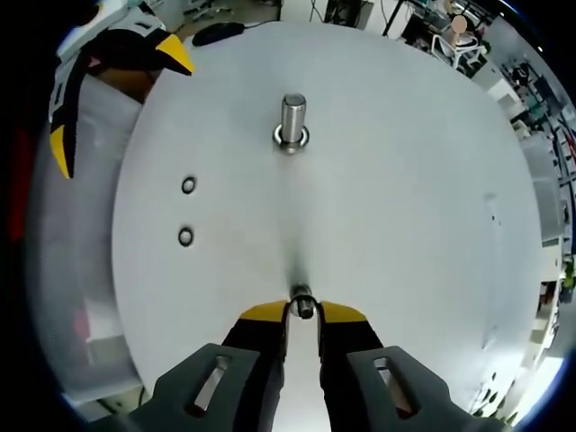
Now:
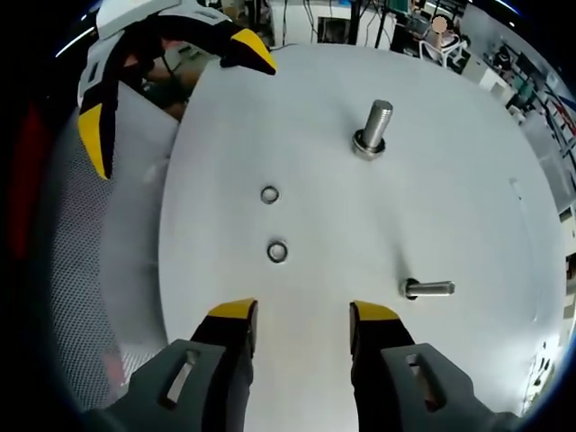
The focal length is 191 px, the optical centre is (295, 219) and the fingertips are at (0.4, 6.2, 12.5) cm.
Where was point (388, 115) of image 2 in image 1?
[301, 111]
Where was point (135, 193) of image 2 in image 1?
[99, 173]
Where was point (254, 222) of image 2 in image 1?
[172, 209]
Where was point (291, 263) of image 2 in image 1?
[195, 249]
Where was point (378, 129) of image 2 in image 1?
[294, 124]
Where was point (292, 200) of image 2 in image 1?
[207, 191]
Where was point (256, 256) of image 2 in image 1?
[170, 239]
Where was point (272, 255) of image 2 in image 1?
[181, 239]
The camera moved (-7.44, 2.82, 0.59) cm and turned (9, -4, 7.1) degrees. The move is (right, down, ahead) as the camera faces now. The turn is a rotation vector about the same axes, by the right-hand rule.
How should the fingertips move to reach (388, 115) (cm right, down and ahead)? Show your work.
Same point in image 1: (301, 111)
Lens distortion: too large to triangulate
Depth by eye ≈ 13.2 cm
Right of the camera ≈ 7.9 cm
Down from the camera ≈ -8.9 cm
From the fingertips = (right, down, depth) − fingertips = (7.9, -8.9, 13.2) − (0.4, 6.2, 12.5) = (7.5, -15.1, 0.7) cm
If I closed now, would that point be between the fingertips? no
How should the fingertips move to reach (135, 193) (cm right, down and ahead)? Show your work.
Same point in image 1: (99, 173)
Lens distortion: too large to triangulate
Depth by eye ≈ 17.4 cm
Right of the camera ≈ -20.0 cm
Down from the camera ≈ -3.2 cm
From the fingertips = (right, down, depth) − fingertips = (-20.0, -3.2, 17.4) − (0.4, 6.2, 12.5) = (-20.4, -9.4, 4.9) cm
If I closed now, would that point be between the fingertips? no
